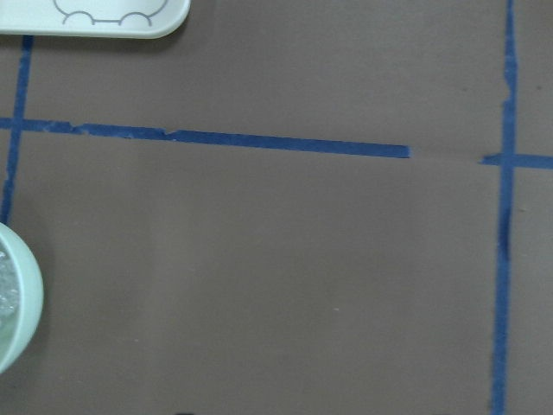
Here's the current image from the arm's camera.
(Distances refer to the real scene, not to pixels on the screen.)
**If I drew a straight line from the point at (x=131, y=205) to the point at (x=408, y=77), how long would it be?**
Looks like 9.6 inches.

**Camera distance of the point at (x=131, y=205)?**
Its depth is about 12.8 inches.

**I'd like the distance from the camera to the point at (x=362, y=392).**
The point at (x=362, y=392) sits about 11.7 inches away.

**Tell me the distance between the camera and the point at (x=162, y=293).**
Approximately 12.5 inches.

